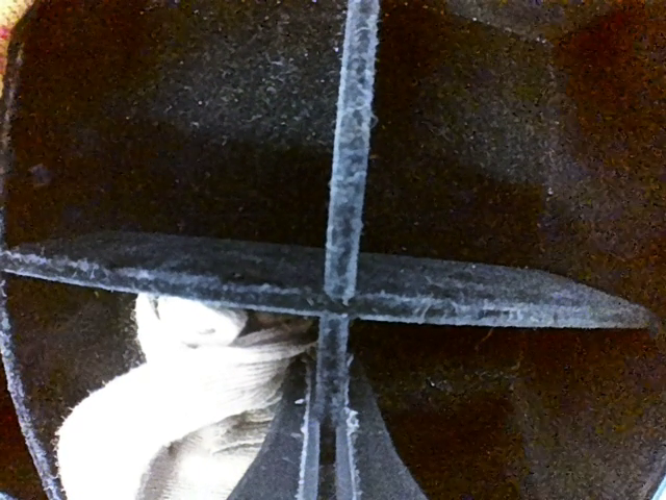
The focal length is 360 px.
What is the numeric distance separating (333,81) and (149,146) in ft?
0.275

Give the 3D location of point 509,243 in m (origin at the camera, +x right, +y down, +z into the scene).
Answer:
(0.086, -0.003, 0.149)

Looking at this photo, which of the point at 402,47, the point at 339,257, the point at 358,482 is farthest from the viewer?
the point at 402,47

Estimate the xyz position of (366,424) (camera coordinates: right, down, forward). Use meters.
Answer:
(0.009, 0.036, 0.068)

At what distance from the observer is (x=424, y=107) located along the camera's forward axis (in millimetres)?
143

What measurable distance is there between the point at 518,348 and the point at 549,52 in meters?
0.158

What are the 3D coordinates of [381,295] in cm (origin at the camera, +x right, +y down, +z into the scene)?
(1.2, 1.0, 7.6)

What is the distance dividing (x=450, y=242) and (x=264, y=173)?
84 millimetres

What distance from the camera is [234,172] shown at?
5.57 inches

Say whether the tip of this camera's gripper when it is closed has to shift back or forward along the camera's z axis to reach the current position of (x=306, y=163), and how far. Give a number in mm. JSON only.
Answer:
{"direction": "forward", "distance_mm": 47}

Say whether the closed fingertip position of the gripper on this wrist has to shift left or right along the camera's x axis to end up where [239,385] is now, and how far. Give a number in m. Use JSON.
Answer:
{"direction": "left", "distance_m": 0.023}

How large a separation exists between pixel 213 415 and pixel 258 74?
12.9cm

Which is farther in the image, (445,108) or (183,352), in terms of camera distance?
(445,108)

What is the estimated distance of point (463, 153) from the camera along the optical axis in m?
0.145

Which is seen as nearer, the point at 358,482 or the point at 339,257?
the point at 358,482

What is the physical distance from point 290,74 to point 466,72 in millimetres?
80

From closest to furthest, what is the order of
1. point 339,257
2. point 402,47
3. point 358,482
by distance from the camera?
point 358,482 → point 339,257 → point 402,47

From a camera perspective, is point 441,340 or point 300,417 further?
point 441,340

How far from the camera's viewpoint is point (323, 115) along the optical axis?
0.454 ft

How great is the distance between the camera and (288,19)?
13.5 cm

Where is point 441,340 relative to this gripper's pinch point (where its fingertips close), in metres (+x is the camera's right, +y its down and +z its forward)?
(0.055, -0.010, 0.065)

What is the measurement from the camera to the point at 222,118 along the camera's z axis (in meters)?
0.140

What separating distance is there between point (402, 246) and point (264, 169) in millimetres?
66

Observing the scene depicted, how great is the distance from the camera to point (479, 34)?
14.0cm

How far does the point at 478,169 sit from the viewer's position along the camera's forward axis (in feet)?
0.478

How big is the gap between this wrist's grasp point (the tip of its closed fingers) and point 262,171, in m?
0.100

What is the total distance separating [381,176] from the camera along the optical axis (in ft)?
0.478
